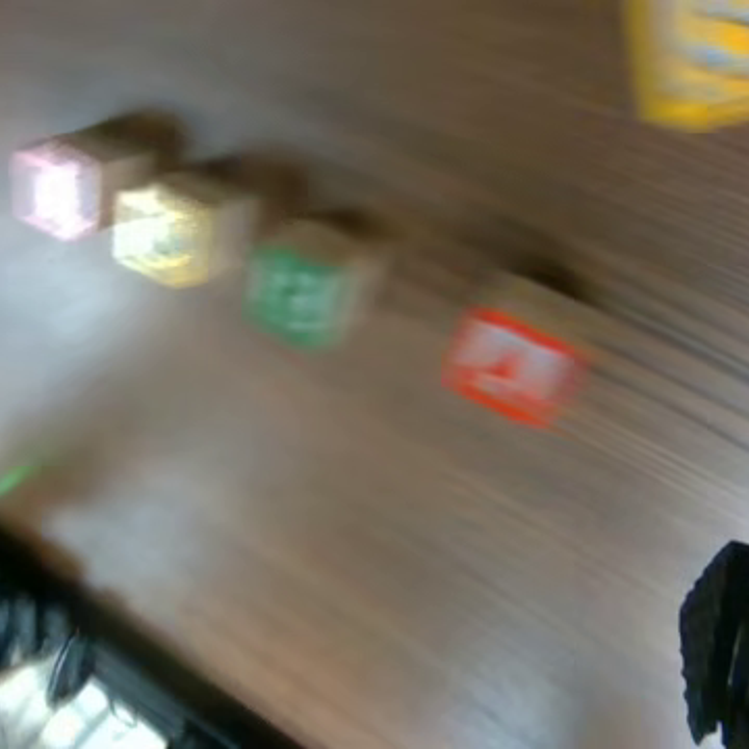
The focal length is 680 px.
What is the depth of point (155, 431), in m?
0.345
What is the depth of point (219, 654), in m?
0.412
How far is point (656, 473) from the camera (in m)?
0.222
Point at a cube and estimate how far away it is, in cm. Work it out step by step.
Pixel: (84, 165)
Opposite edges: (72, 135), (96, 229)
Size in the image = sqrt((96 - 72)**2 + (229 - 135)**2) = 97 px
True size ~ 3.9 cm
Depth = focal length * true size / size in the image = 680 * 3.9 / 97 = 27.3 cm
